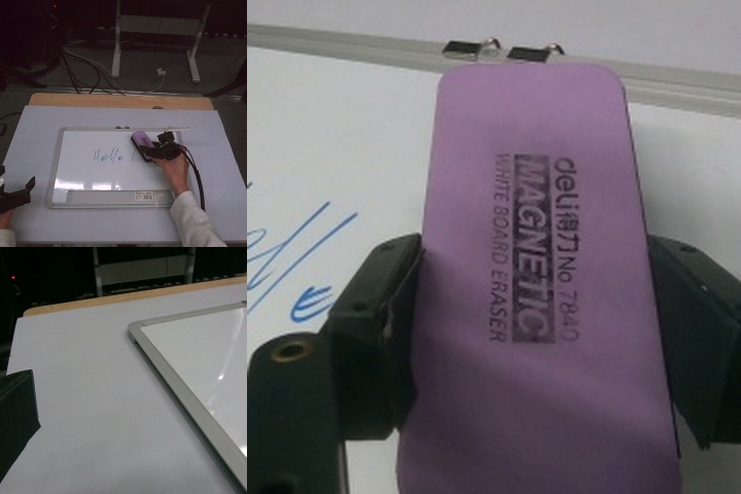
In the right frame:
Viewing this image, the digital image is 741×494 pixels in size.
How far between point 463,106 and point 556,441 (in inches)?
2.99

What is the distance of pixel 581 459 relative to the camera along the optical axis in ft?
0.247

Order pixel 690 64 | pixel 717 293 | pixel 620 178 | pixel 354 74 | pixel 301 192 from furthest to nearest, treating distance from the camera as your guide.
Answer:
pixel 354 74
pixel 301 192
pixel 690 64
pixel 620 178
pixel 717 293

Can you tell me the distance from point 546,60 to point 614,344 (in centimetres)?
14.1

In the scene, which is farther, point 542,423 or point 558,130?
point 558,130

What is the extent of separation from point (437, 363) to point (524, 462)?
0.023 meters

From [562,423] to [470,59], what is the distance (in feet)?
0.558

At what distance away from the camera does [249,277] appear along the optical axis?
0.179 metres

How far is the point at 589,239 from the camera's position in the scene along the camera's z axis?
0.089m

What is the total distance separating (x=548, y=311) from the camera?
8.4 centimetres

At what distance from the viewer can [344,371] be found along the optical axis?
70mm

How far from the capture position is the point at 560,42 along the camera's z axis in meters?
0.199

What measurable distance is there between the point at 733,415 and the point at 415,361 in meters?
0.054

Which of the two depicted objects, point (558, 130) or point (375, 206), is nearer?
point (558, 130)

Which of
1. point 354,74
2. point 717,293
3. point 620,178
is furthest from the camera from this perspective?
point 354,74

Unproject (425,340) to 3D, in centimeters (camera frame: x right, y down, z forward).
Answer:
(-1.3, 1.8, 8.5)

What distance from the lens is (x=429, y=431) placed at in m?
0.079

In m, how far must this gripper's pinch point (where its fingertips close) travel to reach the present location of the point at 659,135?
0.081

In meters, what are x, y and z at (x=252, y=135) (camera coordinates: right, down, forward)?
(-0.123, -0.057, 0.224)

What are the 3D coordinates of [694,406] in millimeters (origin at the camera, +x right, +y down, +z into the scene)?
(34, 27, 76)

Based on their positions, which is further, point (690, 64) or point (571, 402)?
point (690, 64)

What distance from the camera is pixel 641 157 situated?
0.153m

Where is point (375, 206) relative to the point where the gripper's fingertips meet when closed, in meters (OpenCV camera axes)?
(-0.054, -0.024, 0.064)

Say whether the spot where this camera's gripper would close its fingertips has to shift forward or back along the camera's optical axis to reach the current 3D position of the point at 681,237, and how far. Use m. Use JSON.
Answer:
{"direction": "forward", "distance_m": 0.024}

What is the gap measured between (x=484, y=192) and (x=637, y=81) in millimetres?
104

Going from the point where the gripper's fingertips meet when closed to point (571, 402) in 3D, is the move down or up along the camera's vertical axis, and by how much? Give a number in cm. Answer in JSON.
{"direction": "down", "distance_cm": 1.9}

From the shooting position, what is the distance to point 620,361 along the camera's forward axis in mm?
80
